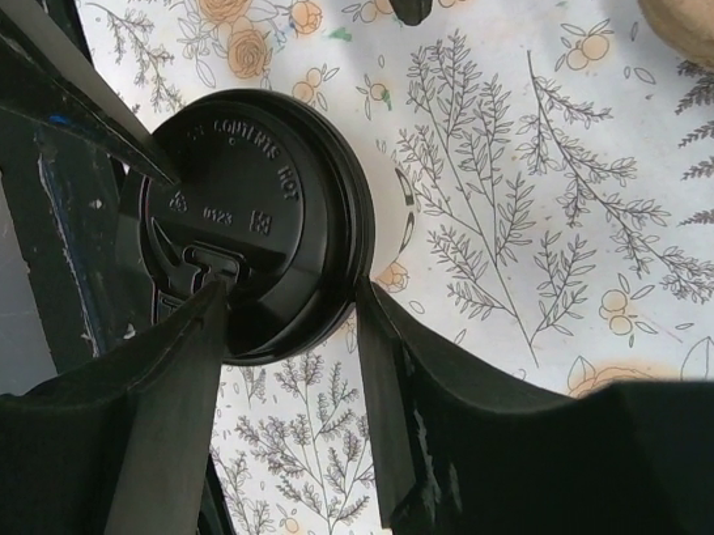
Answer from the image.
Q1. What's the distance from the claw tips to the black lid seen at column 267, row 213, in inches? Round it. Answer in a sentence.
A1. The black lid seen at column 267, row 213 is located 1 inch from the end effector's fingertips.

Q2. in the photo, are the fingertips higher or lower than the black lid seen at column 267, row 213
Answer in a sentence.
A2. The fingertips are lower in the photo.

